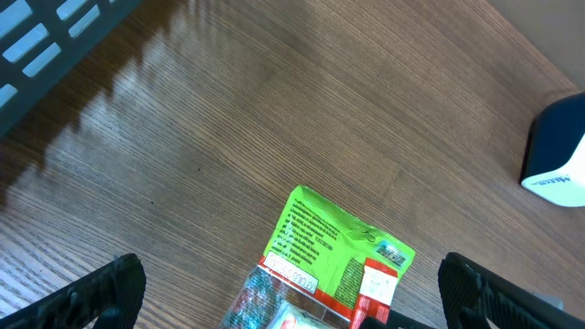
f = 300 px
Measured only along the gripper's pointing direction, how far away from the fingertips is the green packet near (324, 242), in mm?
About 128 millimetres, forward only.
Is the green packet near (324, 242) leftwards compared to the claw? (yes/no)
no
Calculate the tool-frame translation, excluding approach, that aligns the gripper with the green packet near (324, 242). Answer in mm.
It's 27 millimetres to the right and 99 millimetres down.
